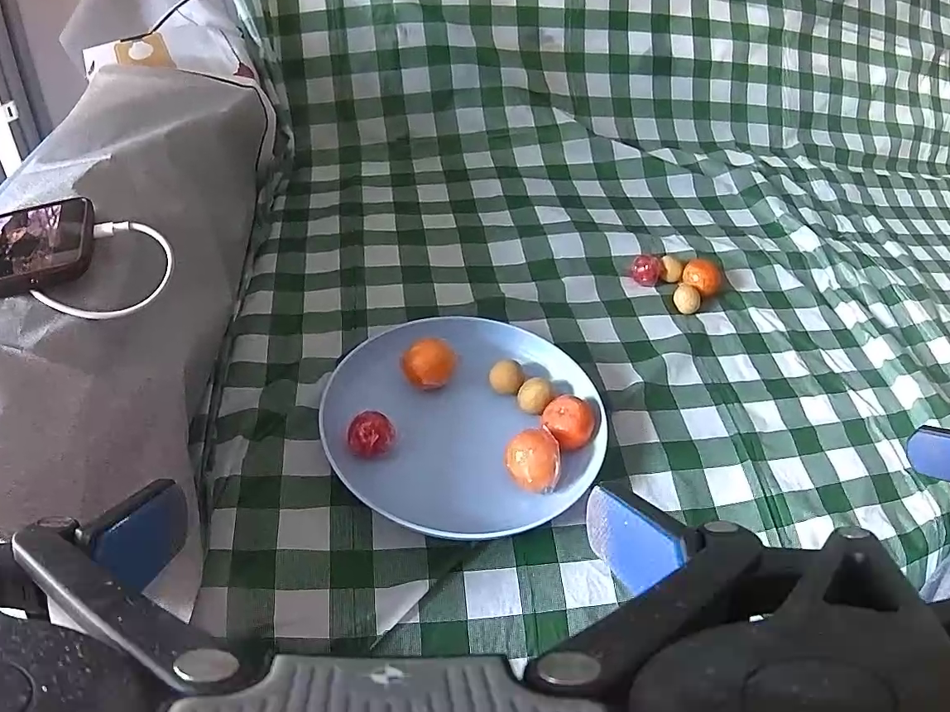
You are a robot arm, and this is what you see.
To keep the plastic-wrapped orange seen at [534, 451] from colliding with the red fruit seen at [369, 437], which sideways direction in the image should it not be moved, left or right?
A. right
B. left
B
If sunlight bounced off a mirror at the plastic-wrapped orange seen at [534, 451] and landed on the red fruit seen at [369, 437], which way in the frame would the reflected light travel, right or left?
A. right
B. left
B
